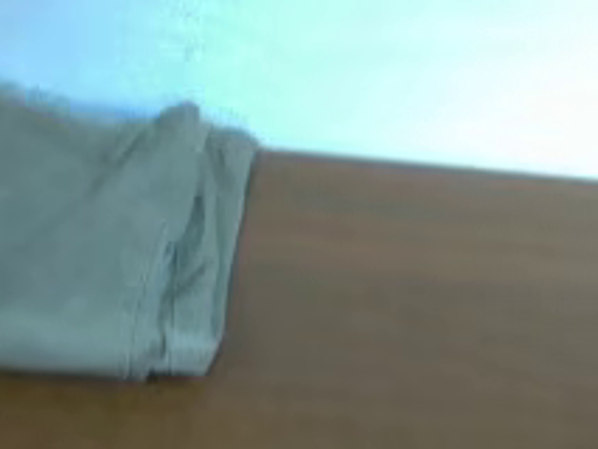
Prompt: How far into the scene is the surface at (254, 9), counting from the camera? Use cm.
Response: 64.3 centimetres from the camera.

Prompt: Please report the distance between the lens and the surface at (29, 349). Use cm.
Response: It's 43.5 centimetres away.

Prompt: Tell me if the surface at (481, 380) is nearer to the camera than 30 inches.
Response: Yes

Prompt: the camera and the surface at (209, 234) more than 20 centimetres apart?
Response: Yes

